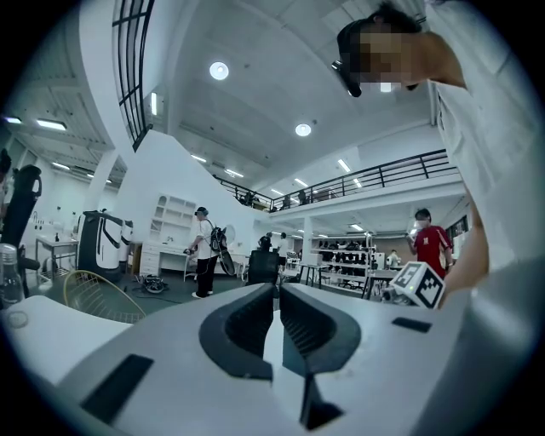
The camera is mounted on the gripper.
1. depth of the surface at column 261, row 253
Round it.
Roughly 84 in from the viewpoint.
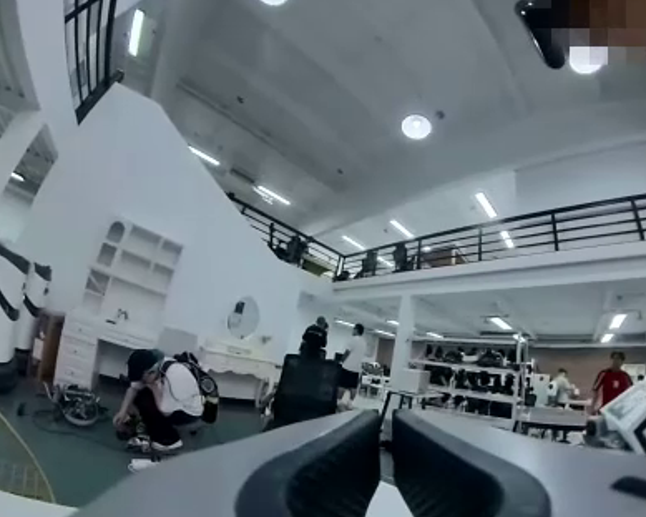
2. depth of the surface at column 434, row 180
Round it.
Roughly 194 in from the viewpoint.
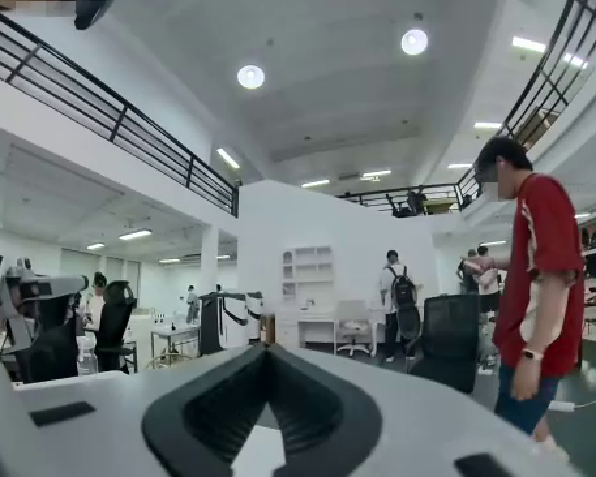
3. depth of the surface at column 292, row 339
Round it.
Roughly 119 in from the viewpoint.
